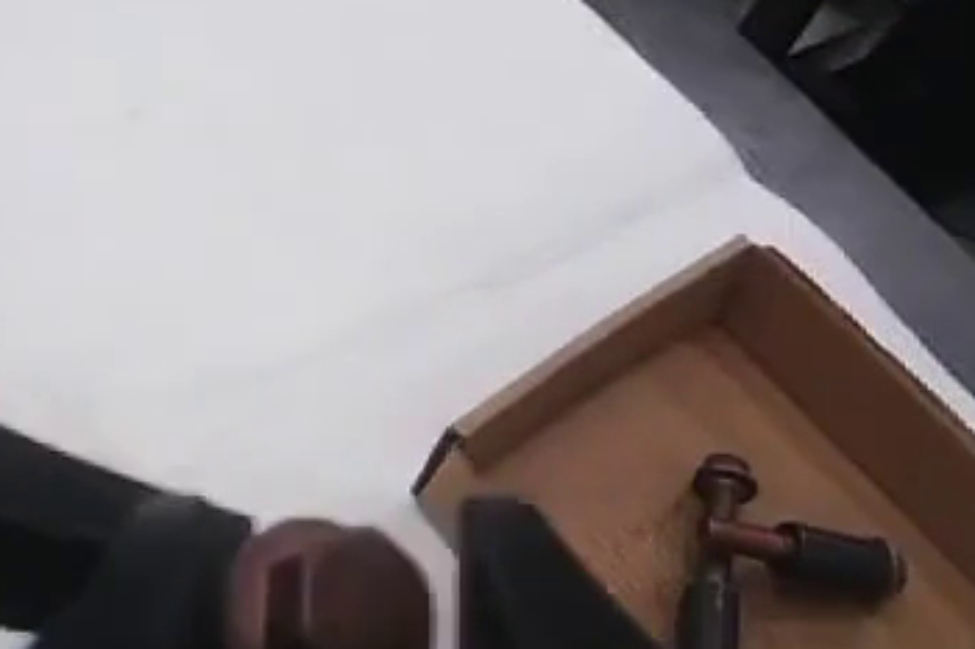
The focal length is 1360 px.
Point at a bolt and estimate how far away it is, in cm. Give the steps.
Location: (327, 630)
Edges: (224, 637), (433, 637)
Span in pixels = 433 − 224 = 209 px
Physical span ≈ 1.8 cm
Depth = focal length × physical span / span in pixels = 1360 × 1.8 / 209 = 11.7 cm
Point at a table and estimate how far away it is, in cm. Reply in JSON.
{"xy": [146, 29], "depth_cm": 52.1}
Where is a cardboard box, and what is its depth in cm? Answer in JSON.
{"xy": [942, 433], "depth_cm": 45.4}
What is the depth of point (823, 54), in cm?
174.5
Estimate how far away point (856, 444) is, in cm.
47.7
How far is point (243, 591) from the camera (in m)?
0.113
